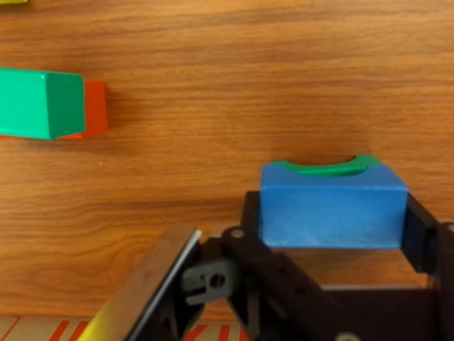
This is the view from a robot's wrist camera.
<question>Which is nearest the camera out of the blue block at (331, 216) and the green arch at (366, 161)?
A) the green arch B) the blue block</question>
<answer>B</answer>
<question>How long is the blue block at (331, 216), measured along its longest visible side?
A) 1.8 cm B) 6.3 cm C) 1.0 cm D) 3.4 cm</question>
<answer>B</answer>
